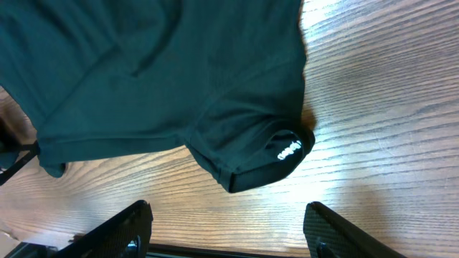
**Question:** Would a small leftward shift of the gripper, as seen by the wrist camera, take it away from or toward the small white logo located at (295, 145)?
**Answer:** away from

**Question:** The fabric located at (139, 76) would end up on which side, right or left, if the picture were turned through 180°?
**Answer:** right

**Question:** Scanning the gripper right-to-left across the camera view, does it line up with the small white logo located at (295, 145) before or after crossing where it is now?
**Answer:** before

